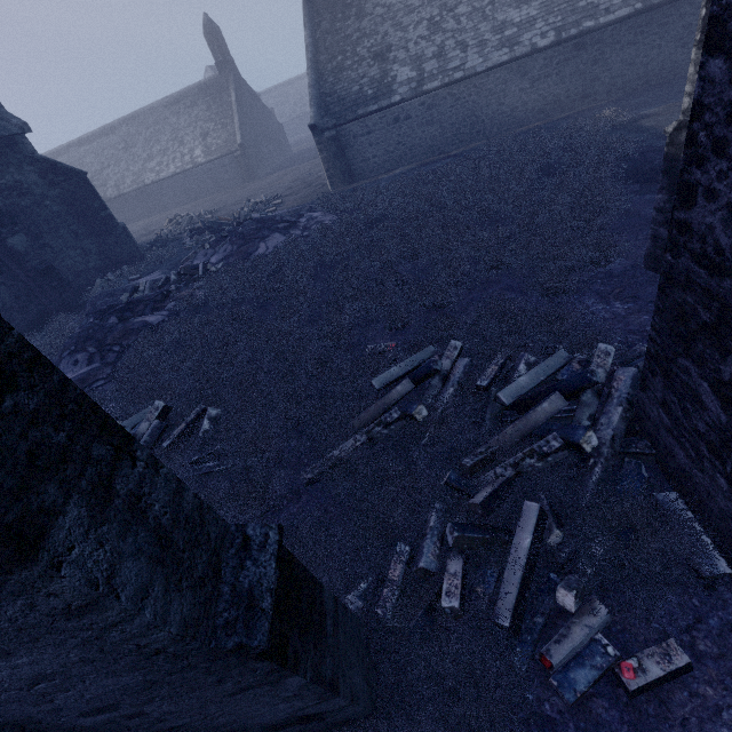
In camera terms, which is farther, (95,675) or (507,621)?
(507,621)

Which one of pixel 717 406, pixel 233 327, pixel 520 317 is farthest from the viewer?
pixel 233 327

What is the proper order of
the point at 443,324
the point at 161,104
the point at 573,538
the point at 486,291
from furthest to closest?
the point at 161,104
the point at 486,291
the point at 443,324
the point at 573,538

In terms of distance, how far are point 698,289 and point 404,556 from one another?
3.32 metres

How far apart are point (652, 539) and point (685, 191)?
280 cm

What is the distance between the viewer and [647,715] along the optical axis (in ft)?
8.66

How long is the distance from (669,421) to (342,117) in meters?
20.6

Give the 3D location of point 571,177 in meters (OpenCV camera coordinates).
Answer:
(5.54, -5.08, 9.88)

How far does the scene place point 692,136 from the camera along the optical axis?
250 cm

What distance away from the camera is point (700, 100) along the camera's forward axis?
237 cm

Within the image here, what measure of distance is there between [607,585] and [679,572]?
1.76 ft

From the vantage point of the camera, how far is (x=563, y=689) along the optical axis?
2812mm

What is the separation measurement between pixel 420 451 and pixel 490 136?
64.7ft

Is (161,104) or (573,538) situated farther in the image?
(161,104)

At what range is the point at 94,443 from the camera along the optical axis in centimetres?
147

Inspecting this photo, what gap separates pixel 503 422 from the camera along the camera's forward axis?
4.52 m

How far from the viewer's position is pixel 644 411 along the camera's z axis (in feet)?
13.0

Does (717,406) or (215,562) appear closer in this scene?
(215,562)

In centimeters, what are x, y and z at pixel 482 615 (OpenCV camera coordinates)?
(98, 211, 309)

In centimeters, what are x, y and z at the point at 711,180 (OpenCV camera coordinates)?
(226, -122, 239)

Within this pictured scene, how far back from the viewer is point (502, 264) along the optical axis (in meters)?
8.00

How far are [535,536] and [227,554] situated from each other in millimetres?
2811

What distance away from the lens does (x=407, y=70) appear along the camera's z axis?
18.0 metres
